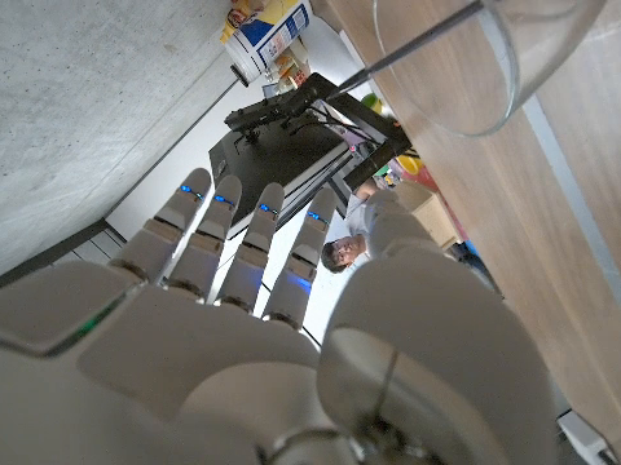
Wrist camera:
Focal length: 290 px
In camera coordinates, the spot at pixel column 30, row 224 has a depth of 105cm.
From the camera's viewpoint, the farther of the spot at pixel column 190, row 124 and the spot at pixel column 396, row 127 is the spot at pixel column 190, row 124.
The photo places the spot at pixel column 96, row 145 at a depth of 98cm.
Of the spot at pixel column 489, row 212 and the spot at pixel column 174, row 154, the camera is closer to the spot at pixel column 489, row 212.
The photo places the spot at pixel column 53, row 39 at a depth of 48cm.
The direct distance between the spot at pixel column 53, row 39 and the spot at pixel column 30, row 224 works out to 93cm.
